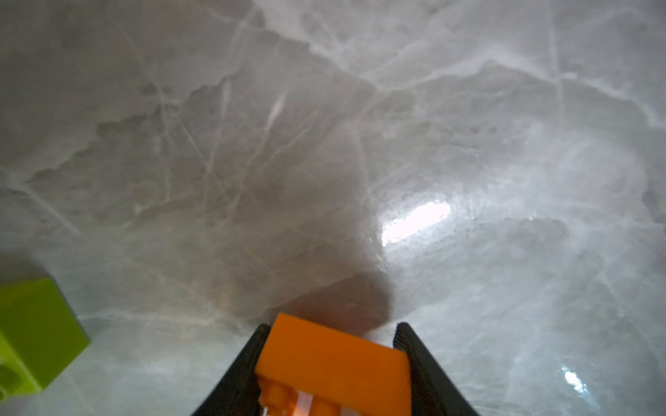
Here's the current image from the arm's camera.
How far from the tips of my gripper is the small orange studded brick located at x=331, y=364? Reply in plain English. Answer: Straight-line range from the fingertips to the small orange studded brick located at x=331, y=364: 26 mm.
